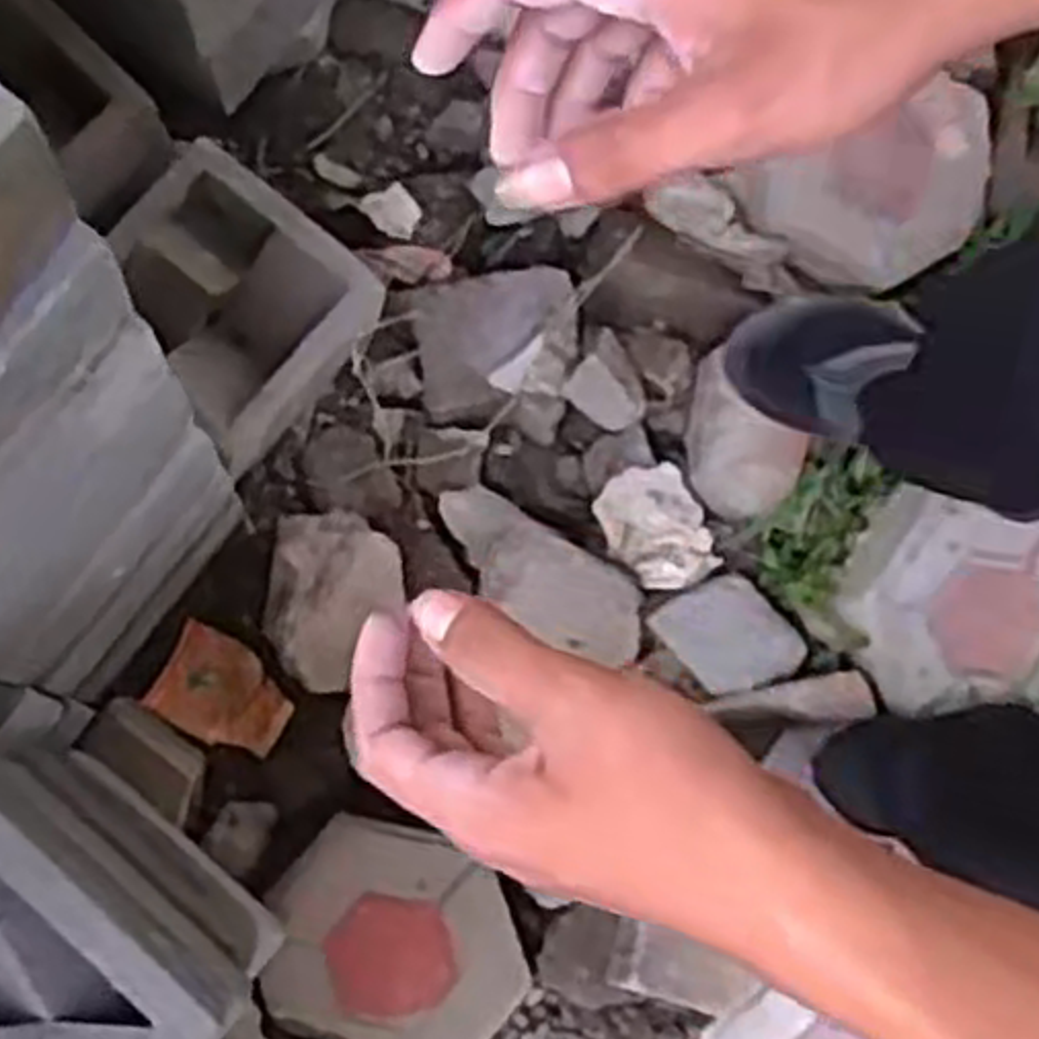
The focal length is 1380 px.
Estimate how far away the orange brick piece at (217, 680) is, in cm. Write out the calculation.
Endpoints: (165, 662), (284, 731)
Actual size ≈ 11.4 cm
Size in the image = √((284 − 165)² + (731 − 662)²) = 138 px
Distance = focal length × actual size / size in the image = 1380 × 11.4 / 138 = 114.0 cm
